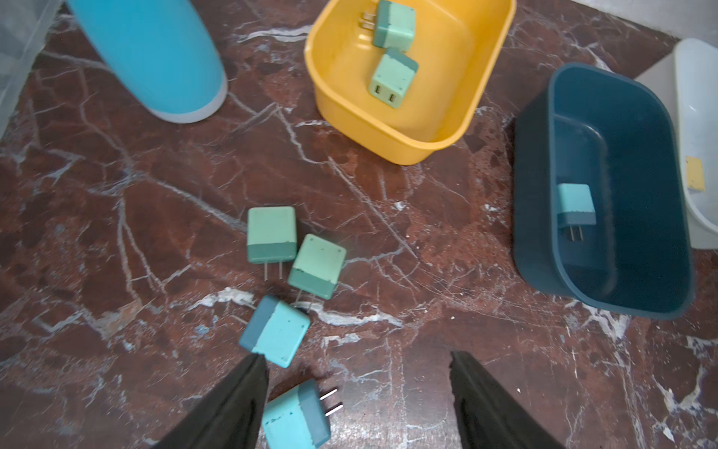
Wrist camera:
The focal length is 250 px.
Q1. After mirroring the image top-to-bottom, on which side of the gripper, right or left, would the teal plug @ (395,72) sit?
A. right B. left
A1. A. right

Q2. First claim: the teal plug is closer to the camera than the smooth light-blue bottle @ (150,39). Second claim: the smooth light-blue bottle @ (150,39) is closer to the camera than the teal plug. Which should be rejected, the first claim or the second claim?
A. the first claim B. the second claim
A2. A. the first claim

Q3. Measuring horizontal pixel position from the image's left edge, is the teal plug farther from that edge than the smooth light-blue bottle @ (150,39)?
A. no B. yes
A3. B. yes

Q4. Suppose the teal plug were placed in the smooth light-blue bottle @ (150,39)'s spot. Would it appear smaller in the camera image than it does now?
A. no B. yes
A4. A. no

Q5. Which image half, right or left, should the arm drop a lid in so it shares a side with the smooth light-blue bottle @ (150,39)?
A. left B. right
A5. A. left

